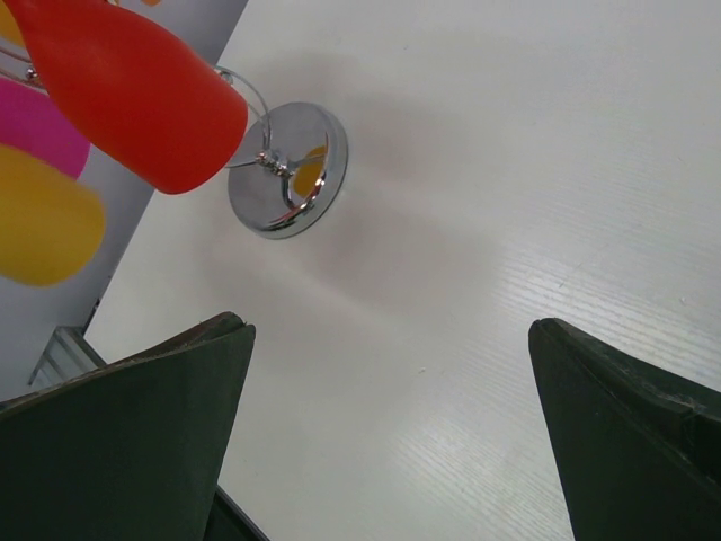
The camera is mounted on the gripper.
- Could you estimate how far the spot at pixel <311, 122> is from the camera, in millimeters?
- It's 495 mm away.
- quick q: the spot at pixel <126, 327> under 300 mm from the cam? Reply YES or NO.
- NO.
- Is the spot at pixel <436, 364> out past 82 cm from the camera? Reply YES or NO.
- NO.
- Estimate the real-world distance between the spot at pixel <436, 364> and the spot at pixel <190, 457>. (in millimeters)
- Close to 288 mm.
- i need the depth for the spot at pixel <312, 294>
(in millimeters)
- About 465 mm.
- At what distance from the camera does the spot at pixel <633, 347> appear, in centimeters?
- Its depth is about 30.8 cm.
